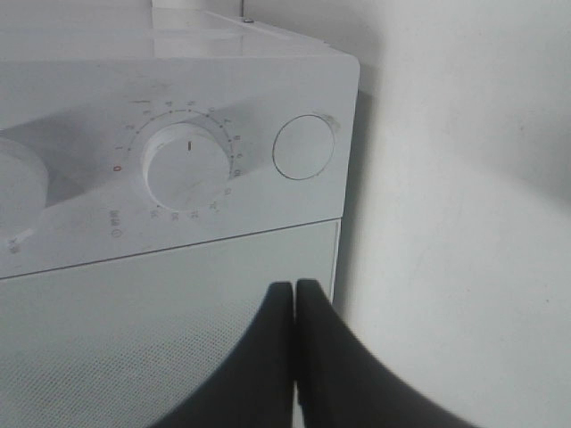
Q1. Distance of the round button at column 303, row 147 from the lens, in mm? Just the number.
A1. 228

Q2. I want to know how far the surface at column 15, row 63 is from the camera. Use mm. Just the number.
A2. 168

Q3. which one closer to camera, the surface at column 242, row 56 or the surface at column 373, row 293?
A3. surface at column 242, row 56

